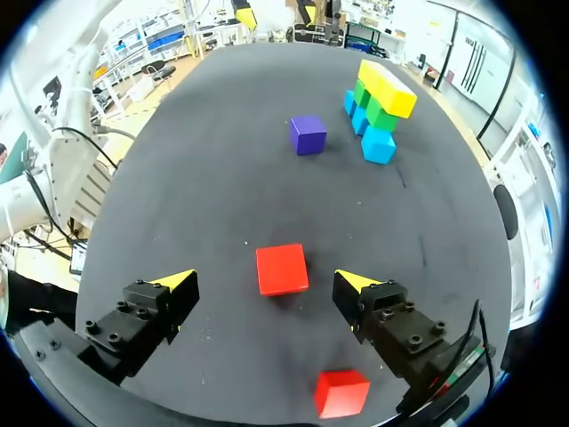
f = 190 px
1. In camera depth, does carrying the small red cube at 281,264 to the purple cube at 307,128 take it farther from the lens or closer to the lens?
Farther.
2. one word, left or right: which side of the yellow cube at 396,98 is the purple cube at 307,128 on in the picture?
Left.
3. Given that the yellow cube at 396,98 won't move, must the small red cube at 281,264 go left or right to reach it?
Right.
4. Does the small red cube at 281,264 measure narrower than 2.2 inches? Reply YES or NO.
YES.
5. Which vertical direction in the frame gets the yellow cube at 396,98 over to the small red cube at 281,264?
Down.
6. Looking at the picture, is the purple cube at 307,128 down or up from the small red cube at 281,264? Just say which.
Up.
